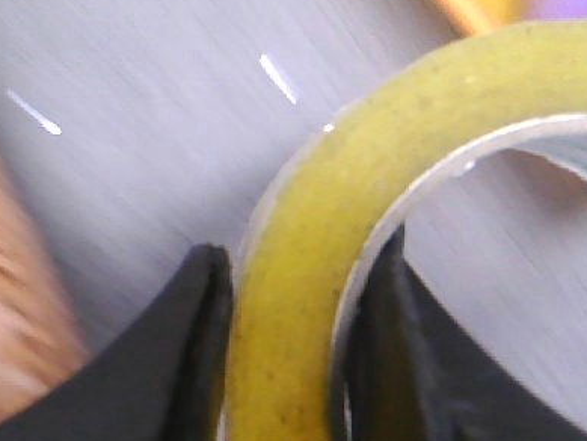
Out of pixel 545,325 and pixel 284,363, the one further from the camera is pixel 545,325.
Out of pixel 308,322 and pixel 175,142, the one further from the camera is pixel 175,142.
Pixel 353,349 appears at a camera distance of 0.11 metres.
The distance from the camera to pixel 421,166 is 0.11 metres.
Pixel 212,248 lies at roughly 0.12 metres from the camera.
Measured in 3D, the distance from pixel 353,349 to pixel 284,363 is 0.01 metres.
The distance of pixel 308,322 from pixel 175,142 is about 0.19 metres.
